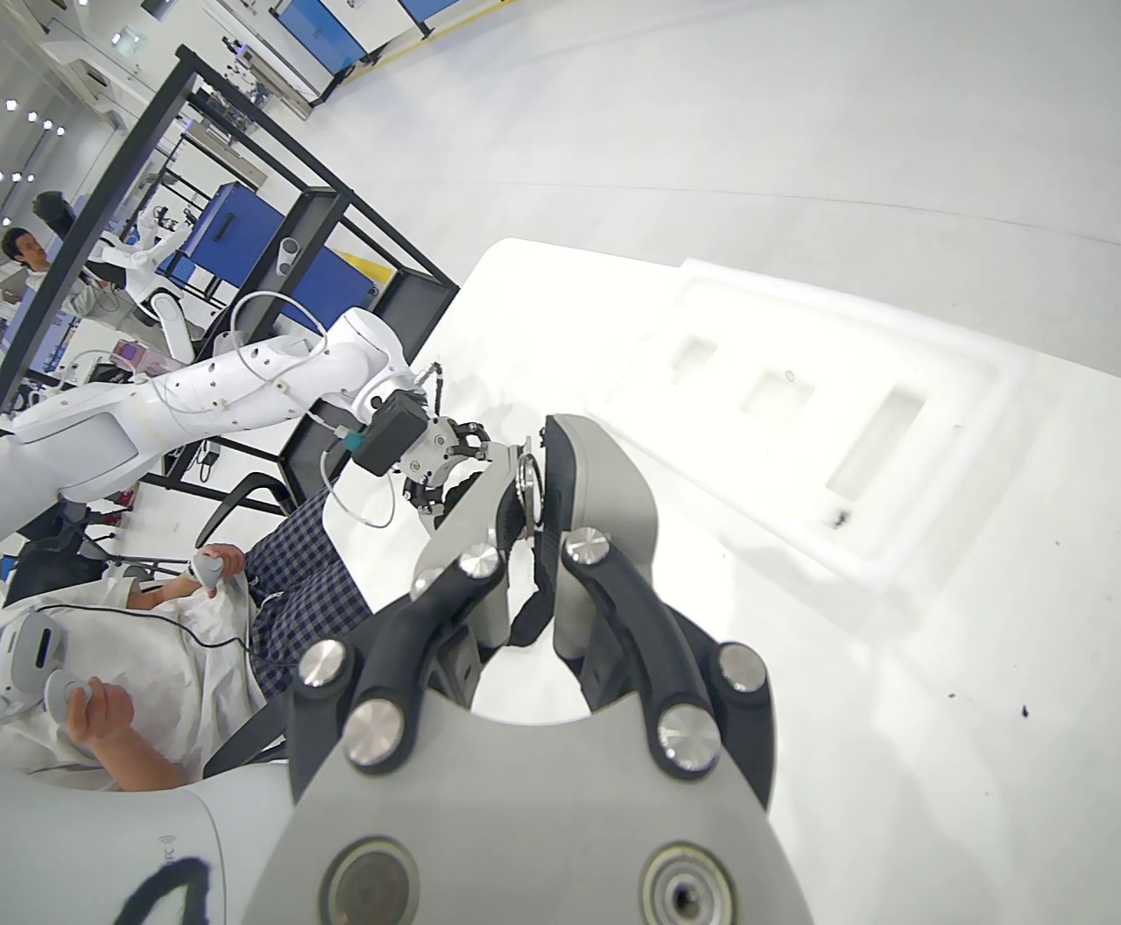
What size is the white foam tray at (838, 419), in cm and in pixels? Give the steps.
Physical span: about 29.6 cm
Edges: (673, 302), (960, 479)
Span in the image = sqrt((960 - 673)^2 + (479 - 302)^2) = 337 px
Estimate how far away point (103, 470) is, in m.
0.395
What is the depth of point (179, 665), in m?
0.682
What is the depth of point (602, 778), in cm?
5.5
